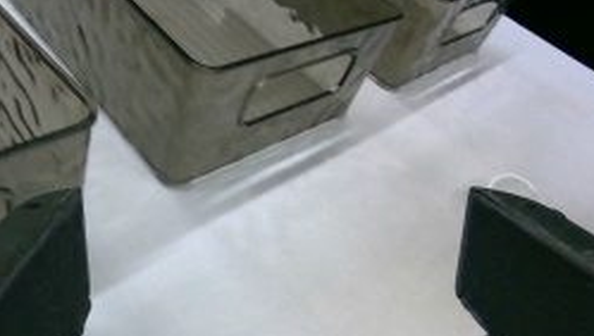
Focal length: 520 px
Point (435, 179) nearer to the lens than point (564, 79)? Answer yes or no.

Yes.

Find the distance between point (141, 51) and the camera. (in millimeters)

229 mm from the camera.

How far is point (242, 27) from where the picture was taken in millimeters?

Somewhere near 386 mm.

